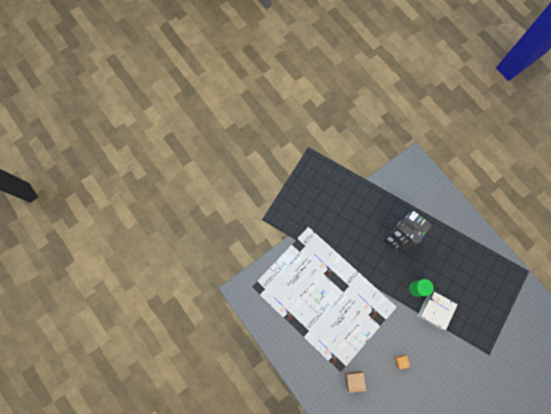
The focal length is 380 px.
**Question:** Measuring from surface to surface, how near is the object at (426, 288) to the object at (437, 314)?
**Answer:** ~1.1cm

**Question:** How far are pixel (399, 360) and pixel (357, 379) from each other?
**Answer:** ~11.0cm

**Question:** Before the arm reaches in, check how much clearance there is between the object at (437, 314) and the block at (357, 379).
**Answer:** ~19.2cm

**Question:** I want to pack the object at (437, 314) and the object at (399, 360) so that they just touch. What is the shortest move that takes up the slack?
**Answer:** ~9.7cm

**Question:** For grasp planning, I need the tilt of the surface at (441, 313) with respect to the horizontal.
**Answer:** ~0 degrees

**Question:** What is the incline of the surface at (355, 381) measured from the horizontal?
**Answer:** ~0 degrees

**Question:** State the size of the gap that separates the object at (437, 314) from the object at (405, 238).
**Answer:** ~11.7cm

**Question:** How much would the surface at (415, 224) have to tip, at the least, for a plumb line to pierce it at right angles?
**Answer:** ~0 degrees

